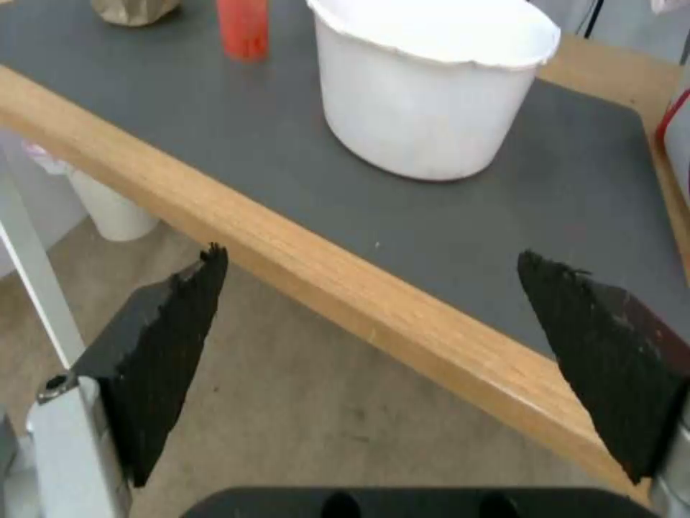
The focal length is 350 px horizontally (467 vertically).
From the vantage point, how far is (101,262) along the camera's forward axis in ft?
4.20

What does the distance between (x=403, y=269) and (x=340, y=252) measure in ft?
0.16

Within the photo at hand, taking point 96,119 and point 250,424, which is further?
point 250,424

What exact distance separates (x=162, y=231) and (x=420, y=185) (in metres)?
1.33

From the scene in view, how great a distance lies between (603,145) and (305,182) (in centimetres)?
35.5

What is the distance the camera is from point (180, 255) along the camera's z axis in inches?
52.47

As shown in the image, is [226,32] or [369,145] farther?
[226,32]

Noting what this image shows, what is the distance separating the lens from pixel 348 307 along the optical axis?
24.8 centimetres

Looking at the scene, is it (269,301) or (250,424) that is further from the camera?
(269,301)

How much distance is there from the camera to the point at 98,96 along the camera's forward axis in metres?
0.36

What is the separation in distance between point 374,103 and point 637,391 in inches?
9.64

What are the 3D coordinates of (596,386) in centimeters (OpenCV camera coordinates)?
(6.7, 2.6, 9.2)

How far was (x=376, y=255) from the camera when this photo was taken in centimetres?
27.5

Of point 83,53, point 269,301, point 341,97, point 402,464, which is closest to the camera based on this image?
point 341,97

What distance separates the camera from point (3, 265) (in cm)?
116.8

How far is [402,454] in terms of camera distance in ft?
3.46

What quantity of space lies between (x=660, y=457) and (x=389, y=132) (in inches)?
9.93

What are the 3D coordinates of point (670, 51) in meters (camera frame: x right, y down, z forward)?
(2.215, -1.061, 2.355)

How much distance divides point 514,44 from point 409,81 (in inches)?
7.01

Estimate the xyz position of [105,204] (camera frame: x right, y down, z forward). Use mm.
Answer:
(-858, -145, 1233)

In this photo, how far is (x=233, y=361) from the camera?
45.42 inches

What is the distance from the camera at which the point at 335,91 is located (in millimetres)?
310

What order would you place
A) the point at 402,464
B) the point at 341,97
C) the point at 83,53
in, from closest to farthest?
the point at 341,97 → the point at 83,53 → the point at 402,464
